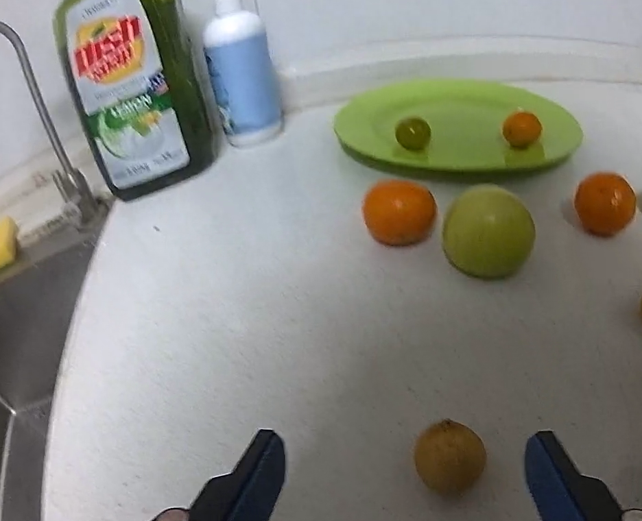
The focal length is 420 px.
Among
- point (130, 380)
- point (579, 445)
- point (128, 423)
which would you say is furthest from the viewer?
point (130, 380)

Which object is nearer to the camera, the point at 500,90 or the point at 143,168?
the point at 143,168

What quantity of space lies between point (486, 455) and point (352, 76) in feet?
1.40

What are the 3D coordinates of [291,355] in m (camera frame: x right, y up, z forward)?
(-0.015, -0.045, 0.200)

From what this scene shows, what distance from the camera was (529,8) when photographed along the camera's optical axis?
428mm

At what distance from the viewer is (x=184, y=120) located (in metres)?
0.35

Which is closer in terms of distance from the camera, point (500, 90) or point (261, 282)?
point (261, 282)

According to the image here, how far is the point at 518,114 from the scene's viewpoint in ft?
1.01

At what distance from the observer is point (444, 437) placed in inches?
5.07

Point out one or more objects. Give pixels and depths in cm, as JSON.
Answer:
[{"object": "white counter", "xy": [273, 343], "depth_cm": 20.8}, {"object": "dish soap bottle", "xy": [136, 75], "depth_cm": 30.3}, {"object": "green plate", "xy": [554, 137], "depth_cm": 31.0}, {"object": "small brown fruit", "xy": [449, 456], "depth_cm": 12.4}]

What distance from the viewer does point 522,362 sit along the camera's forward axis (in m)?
0.17

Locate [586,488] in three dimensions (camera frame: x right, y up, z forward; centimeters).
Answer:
(5.4, -4.7, 6.5)

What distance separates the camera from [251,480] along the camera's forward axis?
0.277ft

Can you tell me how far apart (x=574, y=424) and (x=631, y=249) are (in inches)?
5.46

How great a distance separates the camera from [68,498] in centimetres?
15.9

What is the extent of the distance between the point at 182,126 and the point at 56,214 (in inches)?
8.04

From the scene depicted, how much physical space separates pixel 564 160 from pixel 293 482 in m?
0.32

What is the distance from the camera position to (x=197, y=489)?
0.506 ft
